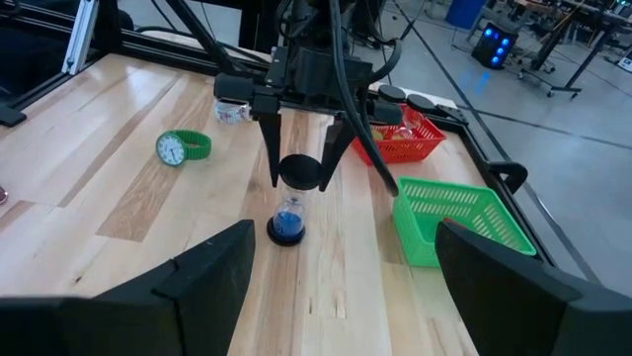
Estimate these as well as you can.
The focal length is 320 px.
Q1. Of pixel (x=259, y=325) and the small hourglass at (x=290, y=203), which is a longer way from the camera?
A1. the small hourglass at (x=290, y=203)

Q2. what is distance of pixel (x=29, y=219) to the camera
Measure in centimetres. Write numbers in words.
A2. thirty-two centimetres

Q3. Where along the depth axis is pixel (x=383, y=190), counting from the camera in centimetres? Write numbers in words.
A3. forty-nine centimetres

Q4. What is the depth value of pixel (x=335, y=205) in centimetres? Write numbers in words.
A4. forty-four centimetres

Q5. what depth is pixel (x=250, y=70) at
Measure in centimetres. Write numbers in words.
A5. sixty-four centimetres

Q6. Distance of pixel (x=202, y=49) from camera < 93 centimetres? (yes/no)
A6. yes

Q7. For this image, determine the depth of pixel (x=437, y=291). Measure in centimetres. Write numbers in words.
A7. thirty-seven centimetres

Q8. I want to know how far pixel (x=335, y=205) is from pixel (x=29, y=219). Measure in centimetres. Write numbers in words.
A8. thirty-four centimetres

